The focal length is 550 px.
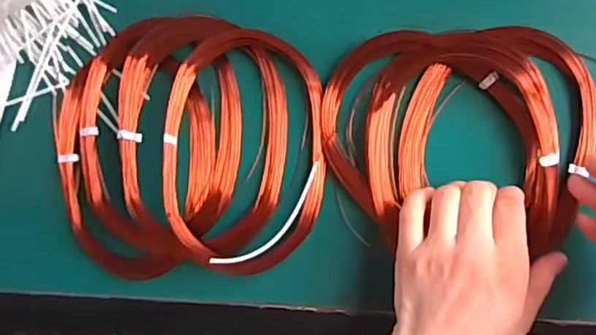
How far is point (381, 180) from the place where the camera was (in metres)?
0.360

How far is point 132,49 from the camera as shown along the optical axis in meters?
0.415

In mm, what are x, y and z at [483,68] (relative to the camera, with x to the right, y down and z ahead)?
(121, -64, 341)

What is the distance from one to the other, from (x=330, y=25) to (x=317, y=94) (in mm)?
54

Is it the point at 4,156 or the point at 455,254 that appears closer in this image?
the point at 455,254

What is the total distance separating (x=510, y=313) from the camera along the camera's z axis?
0.288m

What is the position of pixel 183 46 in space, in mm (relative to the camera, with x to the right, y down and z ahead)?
(-77, -88, 421)

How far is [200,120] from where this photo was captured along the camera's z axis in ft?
1.356

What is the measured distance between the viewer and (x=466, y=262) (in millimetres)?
292

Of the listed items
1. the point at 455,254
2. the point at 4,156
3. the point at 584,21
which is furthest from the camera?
the point at 4,156

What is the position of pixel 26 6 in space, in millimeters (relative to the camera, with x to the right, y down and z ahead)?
(-196, -122, 460)

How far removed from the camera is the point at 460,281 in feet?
0.957

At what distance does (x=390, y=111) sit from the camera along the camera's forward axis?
369 millimetres

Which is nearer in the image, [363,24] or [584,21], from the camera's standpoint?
[584,21]

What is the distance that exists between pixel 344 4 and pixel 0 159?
28.3 centimetres

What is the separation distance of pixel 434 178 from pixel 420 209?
0.043 meters

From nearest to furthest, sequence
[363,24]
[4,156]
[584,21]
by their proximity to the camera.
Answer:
[584,21] < [363,24] < [4,156]

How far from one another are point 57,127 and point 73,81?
3.5cm

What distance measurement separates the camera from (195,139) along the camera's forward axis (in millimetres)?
413

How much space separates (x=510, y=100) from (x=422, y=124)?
0.060 metres

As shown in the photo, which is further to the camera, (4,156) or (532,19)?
(4,156)

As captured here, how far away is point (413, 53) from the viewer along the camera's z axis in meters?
0.357

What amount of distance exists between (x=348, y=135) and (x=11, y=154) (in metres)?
0.260
